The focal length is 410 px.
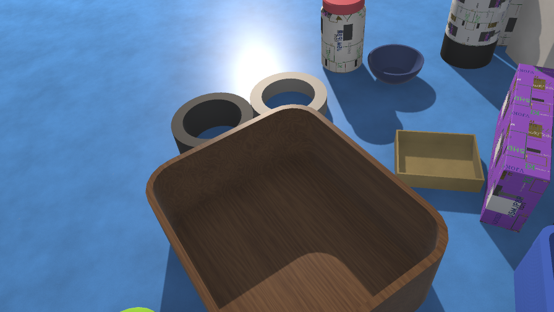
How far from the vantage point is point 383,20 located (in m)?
0.74

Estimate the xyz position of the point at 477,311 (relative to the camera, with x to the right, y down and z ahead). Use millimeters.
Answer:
(183, 142, 374)

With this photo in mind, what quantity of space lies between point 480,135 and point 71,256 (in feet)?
1.69

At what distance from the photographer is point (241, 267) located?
1.386 ft

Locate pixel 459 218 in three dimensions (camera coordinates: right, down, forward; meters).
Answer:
(0.198, 0.068, 0.443)

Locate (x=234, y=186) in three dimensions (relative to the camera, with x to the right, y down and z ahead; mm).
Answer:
(-51, 37, 491)

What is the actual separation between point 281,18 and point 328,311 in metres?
0.57

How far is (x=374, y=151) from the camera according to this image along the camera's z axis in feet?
1.71

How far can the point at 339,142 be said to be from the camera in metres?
0.43

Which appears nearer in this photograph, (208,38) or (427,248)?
(427,248)

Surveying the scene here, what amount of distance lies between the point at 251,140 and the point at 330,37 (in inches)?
9.24

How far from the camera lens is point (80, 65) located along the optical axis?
0.73 m

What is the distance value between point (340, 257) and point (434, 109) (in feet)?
0.89

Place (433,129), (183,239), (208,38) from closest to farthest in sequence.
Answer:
(183,239) → (433,129) → (208,38)

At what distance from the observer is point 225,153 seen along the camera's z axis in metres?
0.45

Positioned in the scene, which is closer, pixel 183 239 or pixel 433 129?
pixel 183 239

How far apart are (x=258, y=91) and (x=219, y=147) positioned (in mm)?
177

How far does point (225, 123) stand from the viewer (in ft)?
1.89

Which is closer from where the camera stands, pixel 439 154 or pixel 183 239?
pixel 183 239

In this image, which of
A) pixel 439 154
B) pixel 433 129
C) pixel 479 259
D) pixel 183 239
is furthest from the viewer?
pixel 433 129

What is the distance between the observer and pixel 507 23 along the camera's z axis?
62.1 centimetres

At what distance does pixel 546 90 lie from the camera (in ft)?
1.47

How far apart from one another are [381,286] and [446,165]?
0.18 meters
